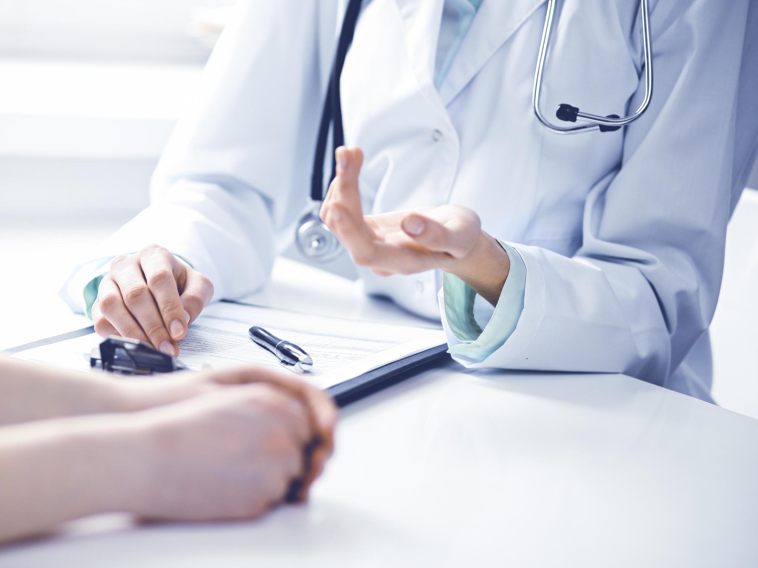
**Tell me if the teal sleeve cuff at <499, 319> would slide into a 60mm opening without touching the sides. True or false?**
False.

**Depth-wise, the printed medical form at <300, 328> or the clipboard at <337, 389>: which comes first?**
clipboard

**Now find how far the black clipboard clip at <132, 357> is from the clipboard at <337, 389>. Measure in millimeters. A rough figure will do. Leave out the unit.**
145

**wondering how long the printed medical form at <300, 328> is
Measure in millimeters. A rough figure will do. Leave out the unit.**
339

